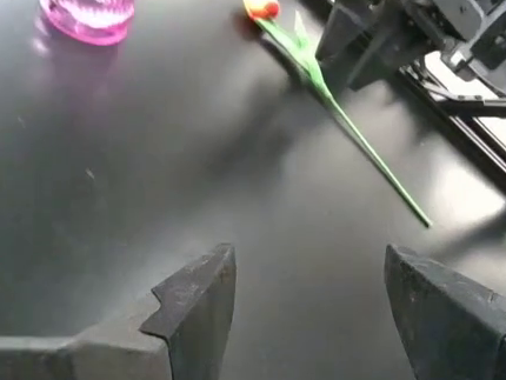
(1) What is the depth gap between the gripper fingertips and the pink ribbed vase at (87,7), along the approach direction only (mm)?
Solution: about 200 mm
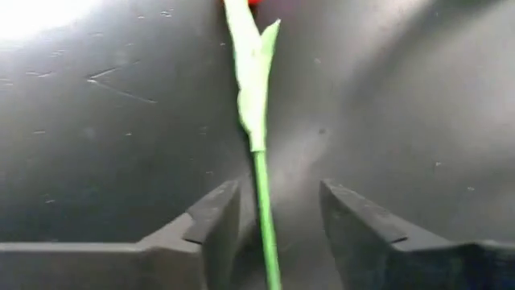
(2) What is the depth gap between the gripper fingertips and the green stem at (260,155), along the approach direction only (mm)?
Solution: about 34 mm
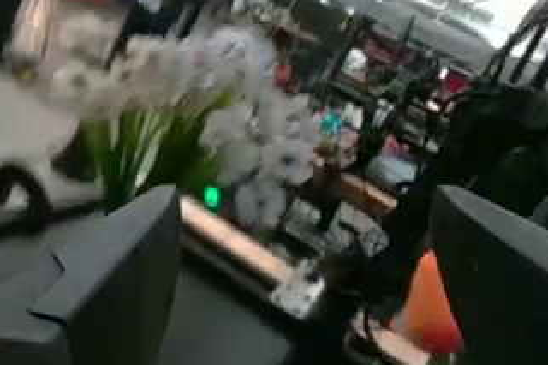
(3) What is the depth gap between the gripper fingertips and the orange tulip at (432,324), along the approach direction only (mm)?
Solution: about 113 mm
